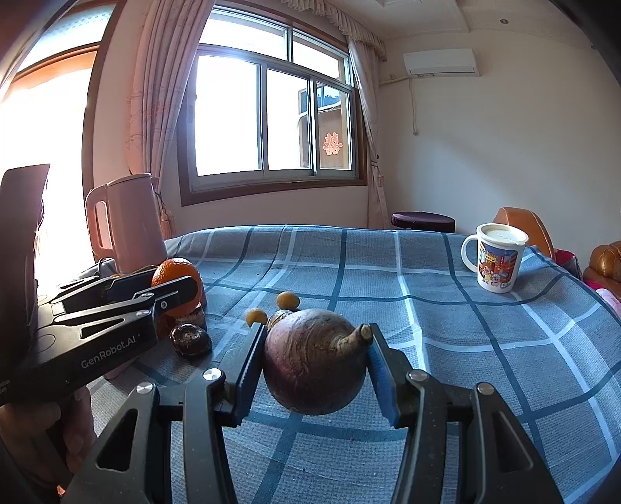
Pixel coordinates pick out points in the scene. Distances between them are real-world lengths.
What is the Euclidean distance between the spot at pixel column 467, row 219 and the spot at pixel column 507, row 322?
2.27 m

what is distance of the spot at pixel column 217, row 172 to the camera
1.28 m

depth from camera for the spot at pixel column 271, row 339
0.10 m

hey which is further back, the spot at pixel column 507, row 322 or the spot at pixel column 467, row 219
The spot at pixel column 467, row 219

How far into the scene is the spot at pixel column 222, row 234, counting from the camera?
0.53 m

